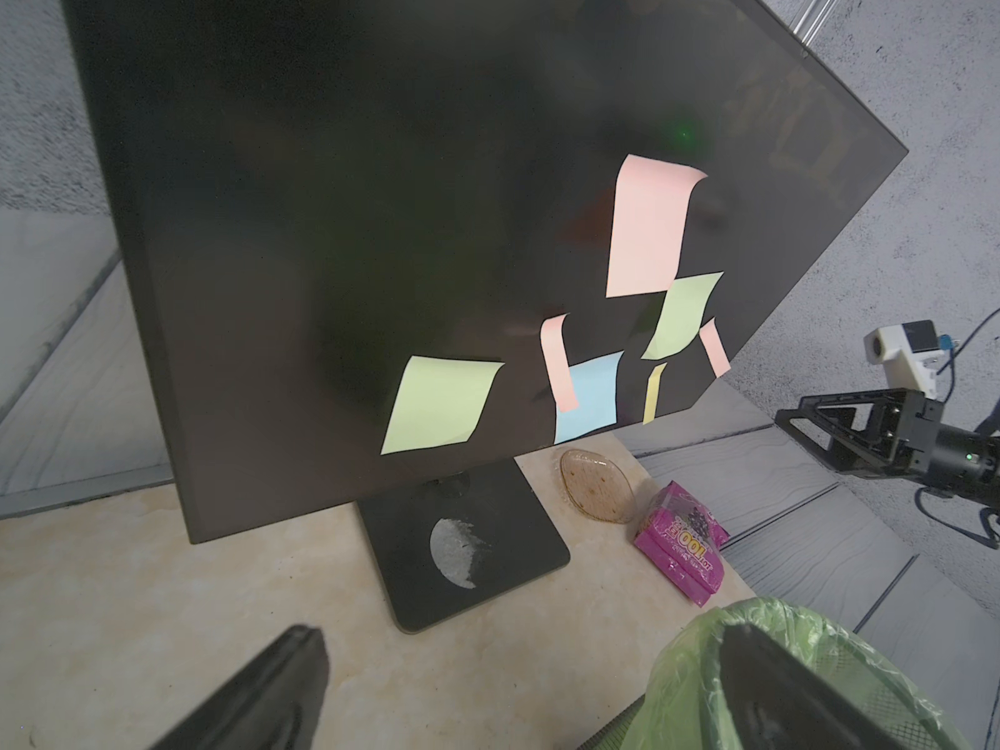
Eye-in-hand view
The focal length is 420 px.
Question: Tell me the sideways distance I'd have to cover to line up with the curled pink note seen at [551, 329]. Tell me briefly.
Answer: It's 3.5 cm to the right.

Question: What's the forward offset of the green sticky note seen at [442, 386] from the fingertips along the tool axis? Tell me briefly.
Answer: It's 20.0 cm.

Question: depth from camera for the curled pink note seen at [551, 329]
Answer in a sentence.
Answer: The camera is 31.1 cm from the curled pink note seen at [551, 329].

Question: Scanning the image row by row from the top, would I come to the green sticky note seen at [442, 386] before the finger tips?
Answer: Yes.

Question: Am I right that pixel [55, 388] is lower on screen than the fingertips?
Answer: No.

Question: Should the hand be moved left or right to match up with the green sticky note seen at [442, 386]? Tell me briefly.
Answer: Pretty sure it's left.

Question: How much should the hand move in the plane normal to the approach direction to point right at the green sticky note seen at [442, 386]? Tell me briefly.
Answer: Shift 4.3 cm to the left and 4.3 cm down.

